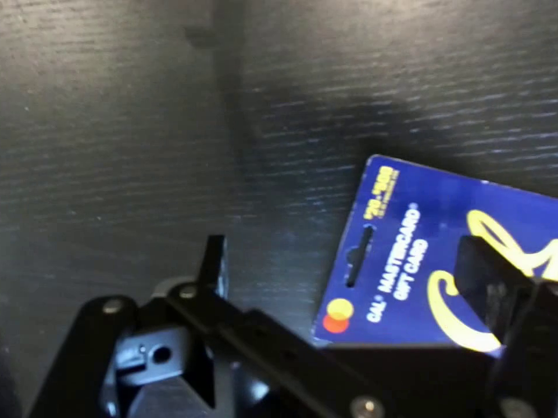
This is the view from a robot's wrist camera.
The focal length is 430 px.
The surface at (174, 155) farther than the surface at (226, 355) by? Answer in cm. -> 9.3 cm
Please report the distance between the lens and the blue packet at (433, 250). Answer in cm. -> 19.0 cm
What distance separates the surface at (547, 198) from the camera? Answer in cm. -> 18.0 cm
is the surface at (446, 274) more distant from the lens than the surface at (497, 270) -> yes
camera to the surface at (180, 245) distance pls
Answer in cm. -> 19.9 cm
